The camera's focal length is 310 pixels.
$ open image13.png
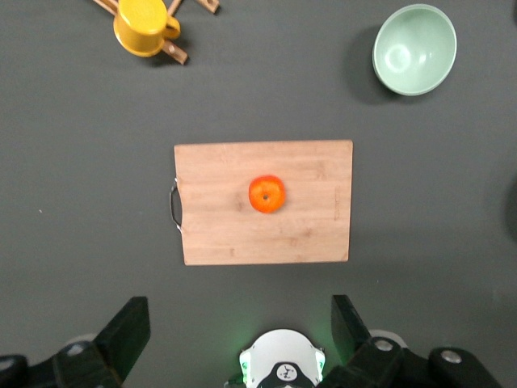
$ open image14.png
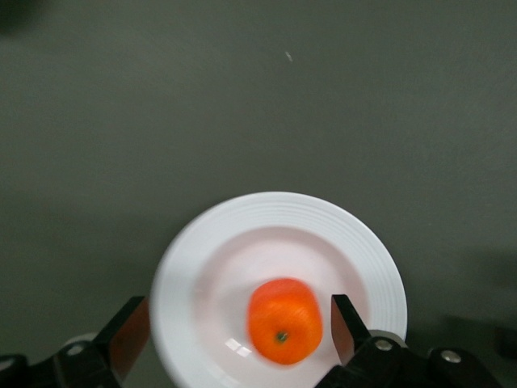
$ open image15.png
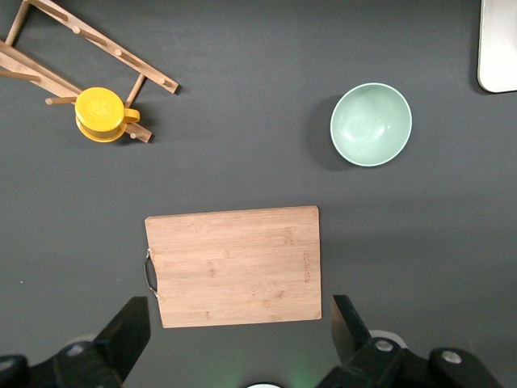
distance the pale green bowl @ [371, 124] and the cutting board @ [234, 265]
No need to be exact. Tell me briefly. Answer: Straight line: 365 mm.
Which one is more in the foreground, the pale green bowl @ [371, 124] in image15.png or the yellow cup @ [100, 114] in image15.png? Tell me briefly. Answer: The yellow cup is nearer the lens.
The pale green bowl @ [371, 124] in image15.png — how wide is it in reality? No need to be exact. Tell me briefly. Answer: Best guess: 134 mm.
